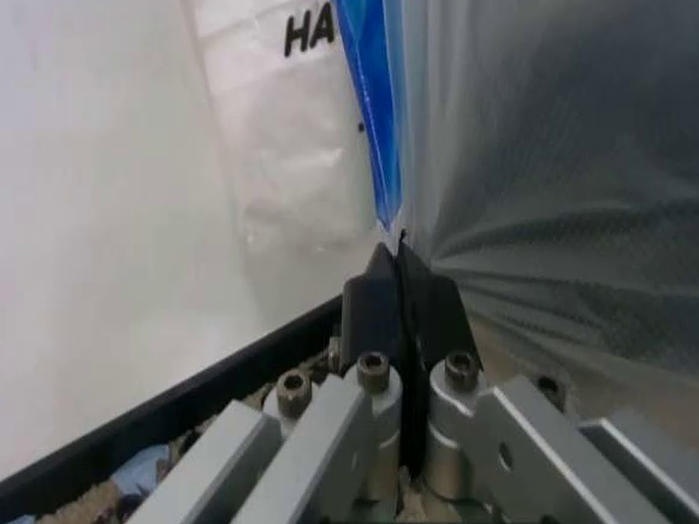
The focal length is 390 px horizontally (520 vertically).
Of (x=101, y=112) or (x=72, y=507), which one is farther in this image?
(x=72, y=507)

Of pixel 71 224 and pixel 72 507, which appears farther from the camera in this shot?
pixel 72 507

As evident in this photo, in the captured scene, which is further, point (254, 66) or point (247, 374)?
point (247, 374)

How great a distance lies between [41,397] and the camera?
12.67 inches

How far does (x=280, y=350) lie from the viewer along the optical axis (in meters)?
0.434

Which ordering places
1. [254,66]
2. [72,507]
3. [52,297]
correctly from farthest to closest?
[72,507], [52,297], [254,66]

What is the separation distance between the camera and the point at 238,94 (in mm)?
241

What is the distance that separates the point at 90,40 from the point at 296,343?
281 millimetres

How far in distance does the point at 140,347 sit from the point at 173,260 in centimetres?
7.2

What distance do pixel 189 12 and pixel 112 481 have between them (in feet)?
1.095

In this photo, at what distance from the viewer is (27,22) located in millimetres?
229

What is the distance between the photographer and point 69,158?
266 millimetres

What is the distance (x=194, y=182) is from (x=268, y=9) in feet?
0.451

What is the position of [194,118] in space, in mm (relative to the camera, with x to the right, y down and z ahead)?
(-116, -81, 296)

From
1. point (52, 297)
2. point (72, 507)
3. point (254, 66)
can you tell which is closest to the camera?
point (254, 66)

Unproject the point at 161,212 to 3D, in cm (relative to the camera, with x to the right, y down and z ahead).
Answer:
(-14.8, -3.0, 31.2)

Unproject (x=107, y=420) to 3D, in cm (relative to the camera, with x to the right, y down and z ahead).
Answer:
(-22.5, 11.1, 36.5)

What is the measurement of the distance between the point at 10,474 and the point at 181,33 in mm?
315

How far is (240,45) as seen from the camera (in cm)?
23.1

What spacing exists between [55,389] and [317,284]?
241 mm

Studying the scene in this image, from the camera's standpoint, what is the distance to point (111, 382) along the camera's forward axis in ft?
1.149

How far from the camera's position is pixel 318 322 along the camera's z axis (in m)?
0.452

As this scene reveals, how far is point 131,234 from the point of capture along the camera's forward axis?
0.307m
